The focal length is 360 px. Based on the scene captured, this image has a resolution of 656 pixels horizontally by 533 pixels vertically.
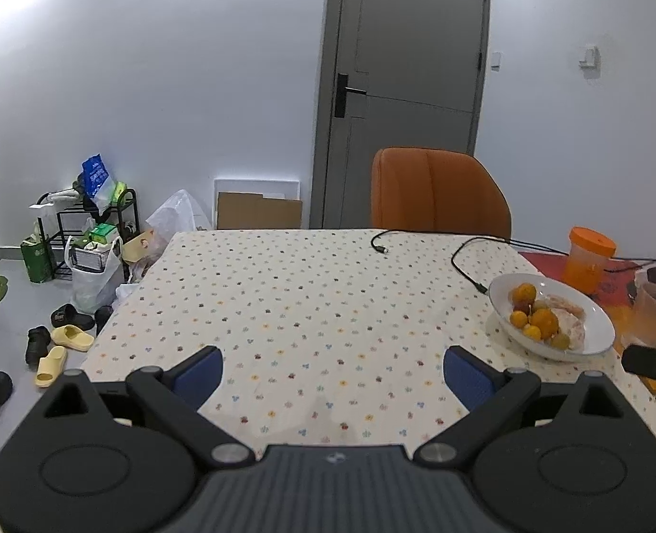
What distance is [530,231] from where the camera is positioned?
134.6cm

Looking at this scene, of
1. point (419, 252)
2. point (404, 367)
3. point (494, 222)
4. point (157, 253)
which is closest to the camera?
point (404, 367)

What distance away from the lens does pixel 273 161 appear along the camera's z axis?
1.78 meters

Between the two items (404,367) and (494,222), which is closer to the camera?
(404,367)

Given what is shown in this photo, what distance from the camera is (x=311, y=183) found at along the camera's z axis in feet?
6.02

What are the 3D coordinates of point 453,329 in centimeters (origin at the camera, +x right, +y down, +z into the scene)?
(16.1, 8.1, 43.3)

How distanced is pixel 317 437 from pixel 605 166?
121.2cm

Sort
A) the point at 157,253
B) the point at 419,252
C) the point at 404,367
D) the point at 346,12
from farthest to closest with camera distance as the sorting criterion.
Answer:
the point at 157,253
the point at 346,12
the point at 419,252
the point at 404,367

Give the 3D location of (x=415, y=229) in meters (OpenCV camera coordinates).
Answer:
(0.213, -0.092, 0.852)

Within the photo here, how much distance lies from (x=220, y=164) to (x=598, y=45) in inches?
71.15

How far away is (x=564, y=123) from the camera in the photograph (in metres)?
1.07

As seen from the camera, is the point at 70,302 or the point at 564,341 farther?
the point at 70,302

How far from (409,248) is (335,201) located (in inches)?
50.60

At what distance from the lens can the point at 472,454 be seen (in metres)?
0.06

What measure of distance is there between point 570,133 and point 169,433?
145.9 centimetres

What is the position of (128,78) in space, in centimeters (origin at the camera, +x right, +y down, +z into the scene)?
(-106.5, -99.4, 147.9)

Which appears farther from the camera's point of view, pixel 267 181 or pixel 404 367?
pixel 267 181

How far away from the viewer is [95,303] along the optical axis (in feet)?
4.94

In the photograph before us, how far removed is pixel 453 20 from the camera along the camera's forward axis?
1.48 metres

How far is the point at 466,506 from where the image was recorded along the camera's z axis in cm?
4.4

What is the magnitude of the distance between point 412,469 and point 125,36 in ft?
6.98

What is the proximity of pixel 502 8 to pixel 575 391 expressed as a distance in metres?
2.03

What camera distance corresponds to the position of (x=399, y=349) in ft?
1.30
